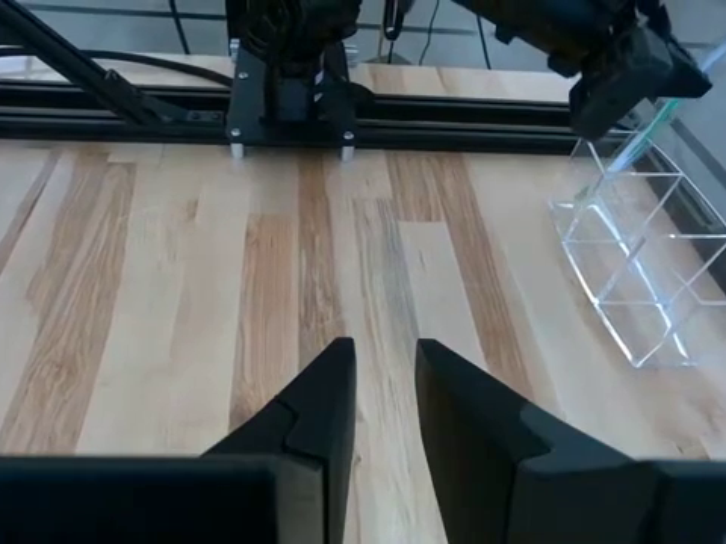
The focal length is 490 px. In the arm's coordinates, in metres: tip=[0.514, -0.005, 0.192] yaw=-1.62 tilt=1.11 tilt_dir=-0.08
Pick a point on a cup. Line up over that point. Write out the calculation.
Cup: at (648, 265)
Where the gripper would land: below the picture
Offset right in the picture ≈ 0.270 m
Offset up in the picture ≈ 0.232 m
Picture right, in the arm's axes = (cos(yaw), sin(yaw)) = (cos(-1.62), sin(-1.62)) = (-0.049, -0.999)
Picture up, in the arm's axes = (-sin(yaw), cos(yaw)) = (0.999, -0.049)
Move = offset right × picture right + offset up × picture up = 0.270 × (-0.049, -0.999) + 0.232 × (0.999, -0.049) = (0.219, -0.281) m
New position = tip + move = (0.514, -0.005) + (0.219, -0.281) = (0.733, -0.286) m
Length of the move = √(0.219² + (-0.281)²) = 0.356 m
Lined up already (within 0.02 m)? 0.356 ≥ 0.02, so no
